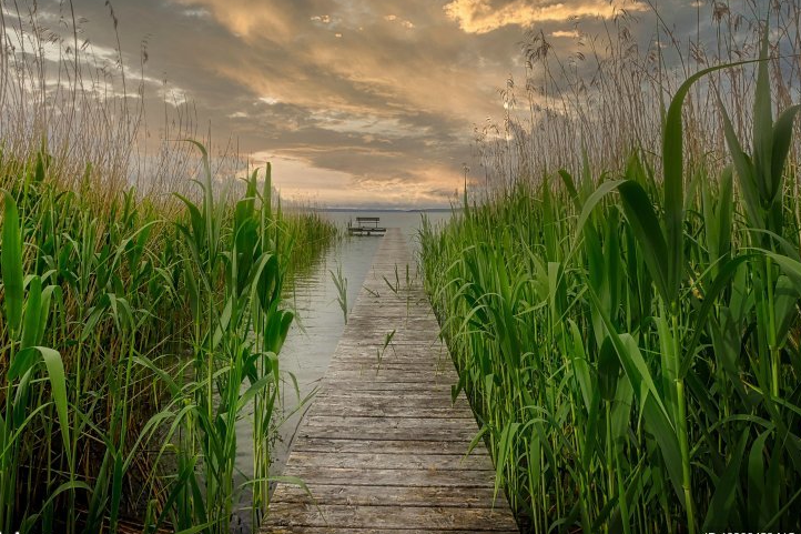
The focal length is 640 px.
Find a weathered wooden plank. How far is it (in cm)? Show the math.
Pixel: (385, 517)
Edges: (266, 515), (513, 524)
Apparent size = √((513 - 266)² + (524 - 515)²) = 247 px
Actual size ≈ 118.0 cm
Distance from the camera = focal length × actual size / apparent size = 640 × 118.0 / 247 = 305.7 cm
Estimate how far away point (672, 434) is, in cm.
219.0
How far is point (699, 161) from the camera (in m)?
3.743
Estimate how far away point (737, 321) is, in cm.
237.2
